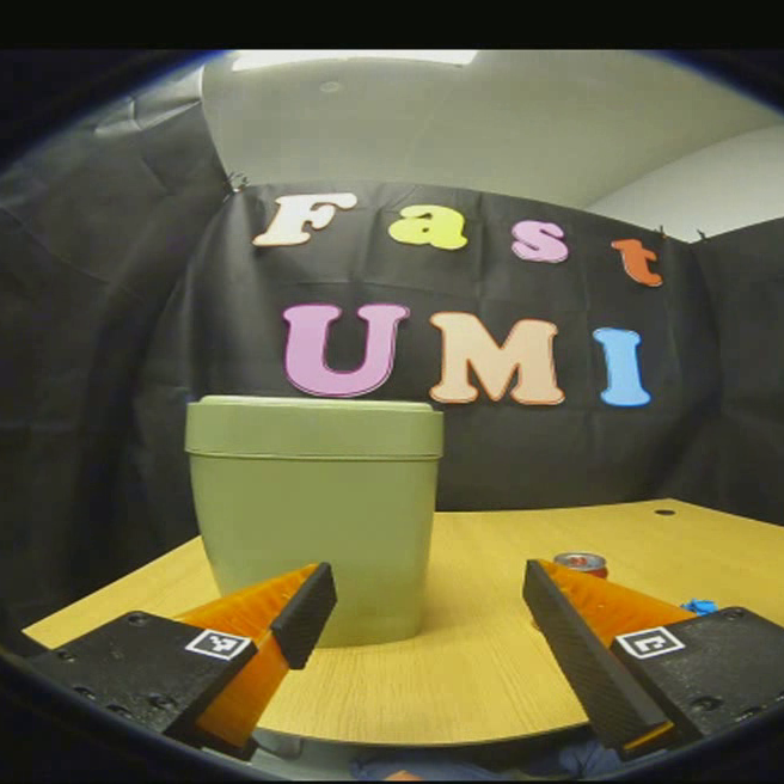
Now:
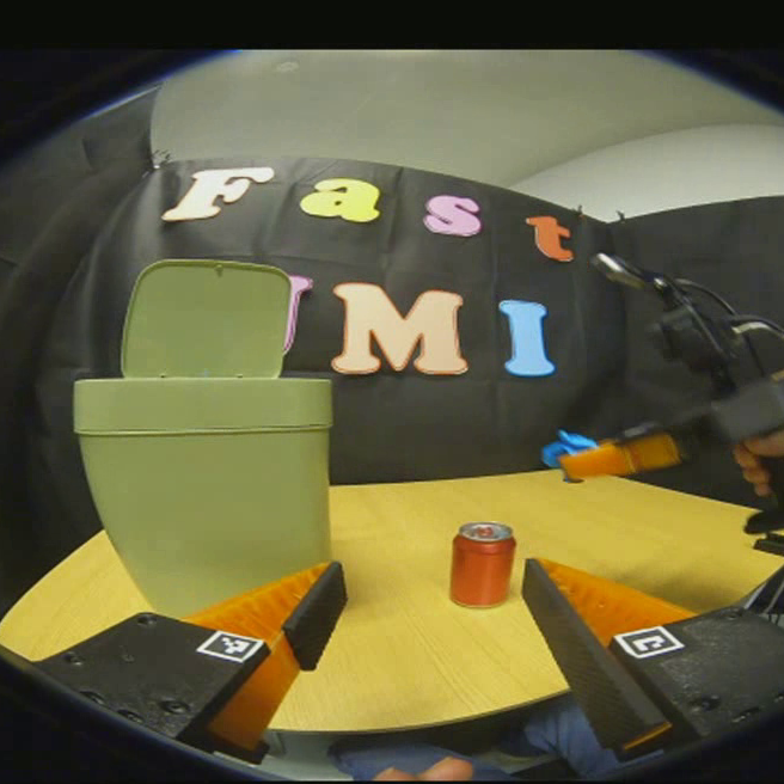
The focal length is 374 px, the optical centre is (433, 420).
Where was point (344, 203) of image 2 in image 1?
[432, 230]
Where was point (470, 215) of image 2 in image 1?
[556, 241]
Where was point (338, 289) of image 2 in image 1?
[435, 318]
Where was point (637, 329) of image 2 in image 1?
[730, 356]
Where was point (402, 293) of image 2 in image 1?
[497, 322]
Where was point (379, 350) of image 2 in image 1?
[476, 380]
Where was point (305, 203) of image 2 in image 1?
[393, 230]
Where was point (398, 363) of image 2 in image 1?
[496, 393]
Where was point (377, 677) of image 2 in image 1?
[453, 698]
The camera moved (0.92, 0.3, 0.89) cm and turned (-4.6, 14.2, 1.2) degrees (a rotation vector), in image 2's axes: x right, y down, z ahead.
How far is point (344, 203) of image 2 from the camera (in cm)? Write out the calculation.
In image 1: (432, 230)
Lens distortion: too large to triangulate
Depth by eye ~ 85.7 cm
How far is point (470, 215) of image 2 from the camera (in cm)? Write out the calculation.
In image 1: (556, 241)
Lens distortion: too large to triangulate
Depth by eye ~ 96.3 cm
